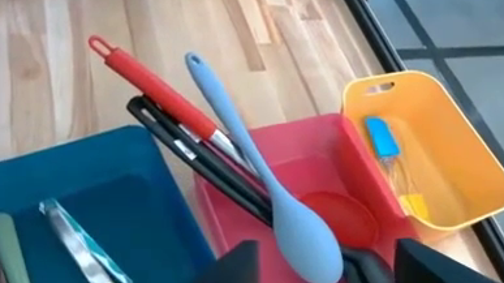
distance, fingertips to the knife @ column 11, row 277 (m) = 0.366
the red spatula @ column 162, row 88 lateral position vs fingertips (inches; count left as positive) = +5.1
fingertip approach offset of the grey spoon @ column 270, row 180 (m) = 0.284
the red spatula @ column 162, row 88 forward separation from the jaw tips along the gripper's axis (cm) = 28.9
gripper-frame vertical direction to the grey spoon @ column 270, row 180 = down
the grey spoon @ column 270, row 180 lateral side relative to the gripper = left
